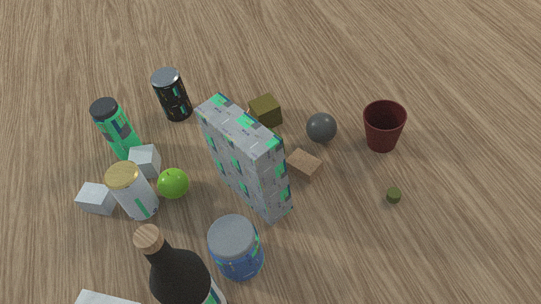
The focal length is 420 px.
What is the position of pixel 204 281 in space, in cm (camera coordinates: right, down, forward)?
(-8.7, 17.2, 55.3)

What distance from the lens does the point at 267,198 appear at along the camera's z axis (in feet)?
2.37

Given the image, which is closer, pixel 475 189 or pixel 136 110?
pixel 475 189

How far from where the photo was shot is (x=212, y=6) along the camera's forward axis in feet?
4.26

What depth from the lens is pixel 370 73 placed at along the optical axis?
3.342 ft

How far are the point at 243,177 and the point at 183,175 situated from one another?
0.16 m

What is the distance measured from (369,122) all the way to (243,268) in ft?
1.31

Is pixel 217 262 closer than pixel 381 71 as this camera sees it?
Yes

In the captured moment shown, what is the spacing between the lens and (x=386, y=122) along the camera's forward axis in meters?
0.88

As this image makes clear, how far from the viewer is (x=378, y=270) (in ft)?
2.34

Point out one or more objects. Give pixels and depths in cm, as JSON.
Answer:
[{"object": "cube", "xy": [146, 160], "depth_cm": 86.9}, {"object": "cup", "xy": [383, 120], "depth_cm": 87.6}, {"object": "cylinder", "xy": [393, 195], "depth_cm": 77.8}, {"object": "can", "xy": [131, 190], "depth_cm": 76.0}]

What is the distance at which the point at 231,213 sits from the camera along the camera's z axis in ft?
2.70

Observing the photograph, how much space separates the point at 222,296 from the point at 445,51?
2.611 ft

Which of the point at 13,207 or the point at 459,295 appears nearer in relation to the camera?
the point at 459,295

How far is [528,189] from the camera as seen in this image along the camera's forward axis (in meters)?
0.77

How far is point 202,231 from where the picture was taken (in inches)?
31.72

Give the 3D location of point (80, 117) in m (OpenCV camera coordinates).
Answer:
(-0.480, -0.086, 1.054)

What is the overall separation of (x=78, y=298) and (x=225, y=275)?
0.818 feet
